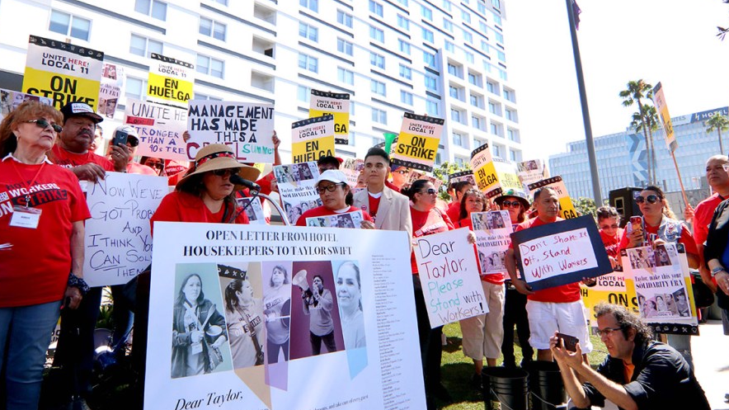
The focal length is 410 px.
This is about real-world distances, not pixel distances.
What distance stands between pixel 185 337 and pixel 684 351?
463 centimetres

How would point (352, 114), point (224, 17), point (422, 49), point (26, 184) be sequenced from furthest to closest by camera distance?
point (422, 49) > point (352, 114) > point (224, 17) > point (26, 184)

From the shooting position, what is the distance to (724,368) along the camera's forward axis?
502cm

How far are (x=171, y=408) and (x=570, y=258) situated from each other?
3.80m

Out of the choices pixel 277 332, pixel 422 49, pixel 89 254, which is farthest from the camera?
pixel 422 49

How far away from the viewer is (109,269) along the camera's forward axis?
325 centimetres

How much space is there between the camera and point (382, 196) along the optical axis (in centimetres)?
443

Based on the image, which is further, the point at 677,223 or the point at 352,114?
the point at 352,114

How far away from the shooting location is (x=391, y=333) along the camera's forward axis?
2.25 meters

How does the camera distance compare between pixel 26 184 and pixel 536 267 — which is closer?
pixel 26 184

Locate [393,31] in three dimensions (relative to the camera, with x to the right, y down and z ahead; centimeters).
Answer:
(307, -1781, 4198)

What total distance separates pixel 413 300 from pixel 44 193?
8.04 feet

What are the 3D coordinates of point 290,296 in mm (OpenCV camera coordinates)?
(-335, 419, 1892)

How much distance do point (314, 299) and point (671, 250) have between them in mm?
3891

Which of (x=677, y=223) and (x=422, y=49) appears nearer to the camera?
(x=677, y=223)

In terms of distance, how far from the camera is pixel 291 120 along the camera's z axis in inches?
1238

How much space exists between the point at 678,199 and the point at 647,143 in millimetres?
6919

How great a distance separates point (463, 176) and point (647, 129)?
49249mm

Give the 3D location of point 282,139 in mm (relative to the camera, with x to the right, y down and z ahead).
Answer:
(-5992, -4861, 30456)

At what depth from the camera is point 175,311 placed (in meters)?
1.59

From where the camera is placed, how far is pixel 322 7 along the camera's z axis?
35286mm

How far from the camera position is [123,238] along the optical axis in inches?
132

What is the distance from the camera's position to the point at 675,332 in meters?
3.85
